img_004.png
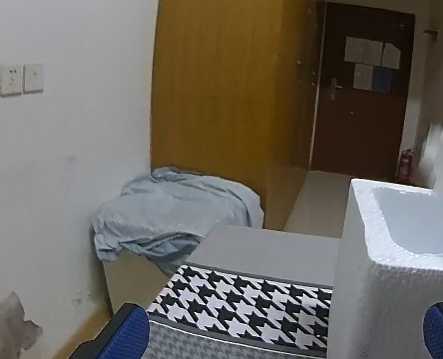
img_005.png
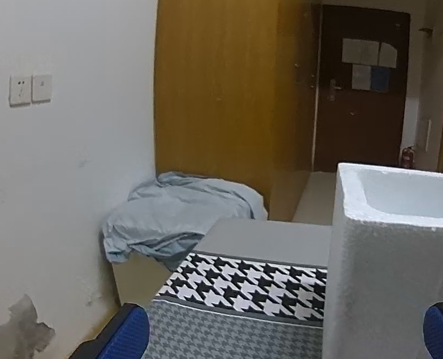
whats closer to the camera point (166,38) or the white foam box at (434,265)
The white foam box at (434,265), I think.
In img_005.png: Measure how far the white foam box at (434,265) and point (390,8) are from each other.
Somewhere around 158.8 inches.
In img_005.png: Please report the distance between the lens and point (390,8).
It's roughly 123.7 inches from the lens.
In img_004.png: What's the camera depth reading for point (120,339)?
It's roughly 3.6 inches from the lens.
